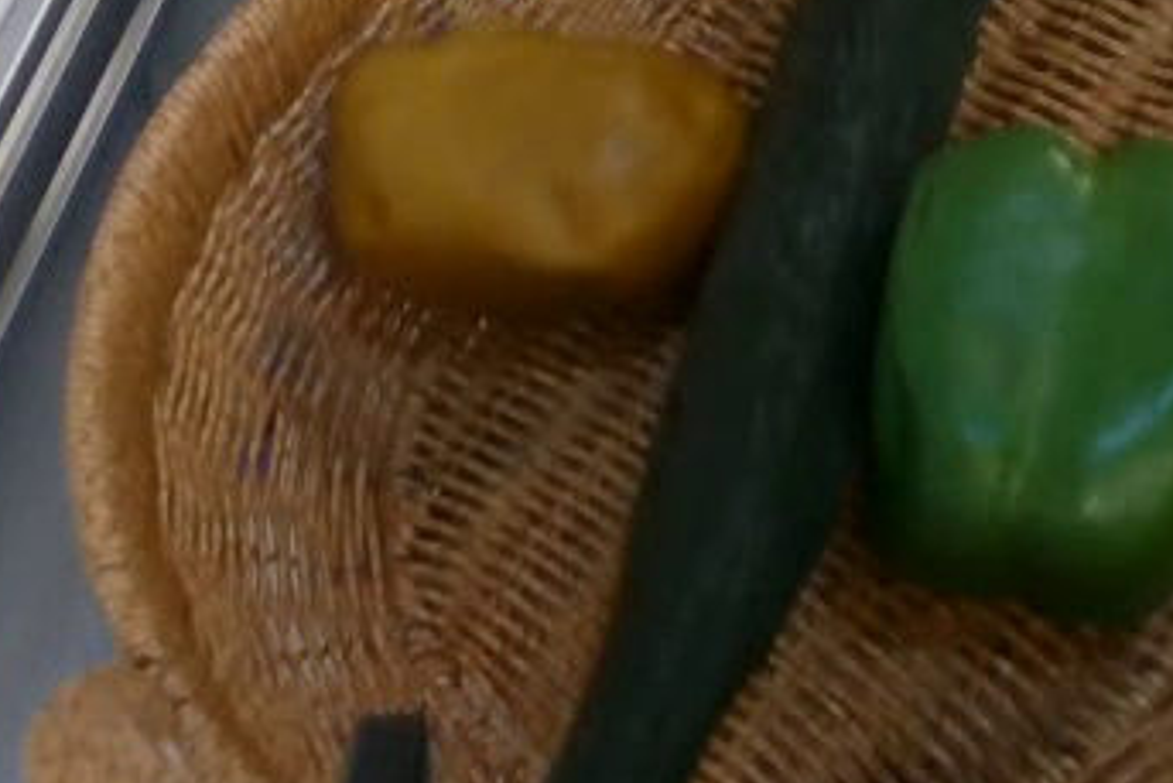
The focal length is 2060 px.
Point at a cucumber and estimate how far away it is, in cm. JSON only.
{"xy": [764, 405], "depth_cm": 36.3}
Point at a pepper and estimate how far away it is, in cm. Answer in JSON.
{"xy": [1068, 295], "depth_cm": 36.0}
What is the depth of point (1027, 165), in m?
0.370
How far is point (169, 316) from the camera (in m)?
0.421
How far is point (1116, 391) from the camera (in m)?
0.355
